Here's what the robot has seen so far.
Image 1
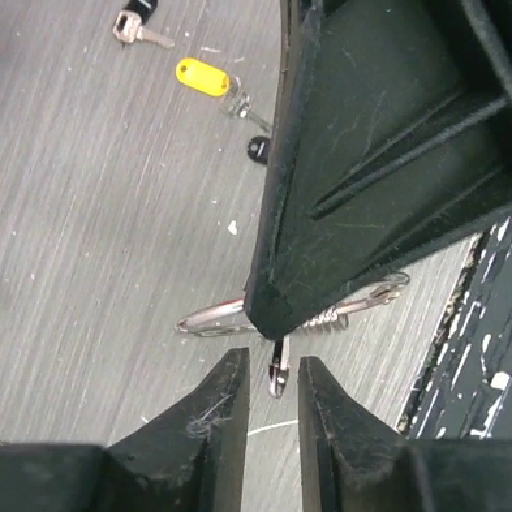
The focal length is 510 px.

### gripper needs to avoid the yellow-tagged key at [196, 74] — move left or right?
right

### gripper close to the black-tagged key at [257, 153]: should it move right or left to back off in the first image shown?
right

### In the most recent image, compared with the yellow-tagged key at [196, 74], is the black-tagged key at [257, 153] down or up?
down

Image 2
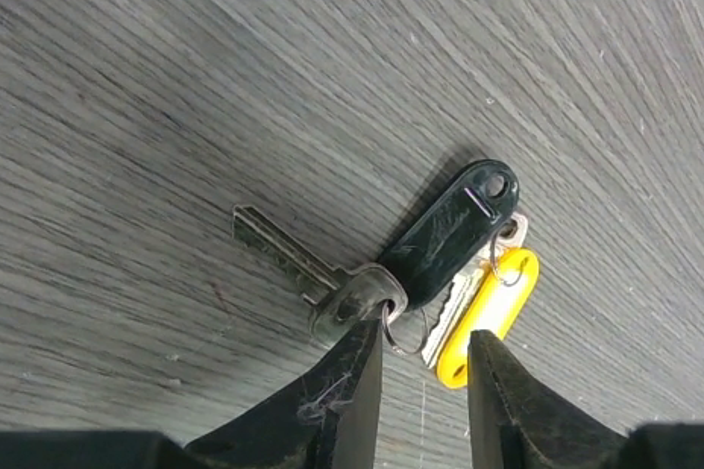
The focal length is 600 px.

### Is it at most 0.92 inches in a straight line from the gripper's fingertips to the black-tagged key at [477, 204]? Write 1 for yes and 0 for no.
0

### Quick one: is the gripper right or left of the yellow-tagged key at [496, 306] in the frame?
left

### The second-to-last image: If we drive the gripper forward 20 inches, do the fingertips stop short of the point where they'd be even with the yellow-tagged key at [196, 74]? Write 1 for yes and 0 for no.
0

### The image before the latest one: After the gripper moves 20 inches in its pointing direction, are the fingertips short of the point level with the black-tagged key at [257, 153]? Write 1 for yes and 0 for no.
0

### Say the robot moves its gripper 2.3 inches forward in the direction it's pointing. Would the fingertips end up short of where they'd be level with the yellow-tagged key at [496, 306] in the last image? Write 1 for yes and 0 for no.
0

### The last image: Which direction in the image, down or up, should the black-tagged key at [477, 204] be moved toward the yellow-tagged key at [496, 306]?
down

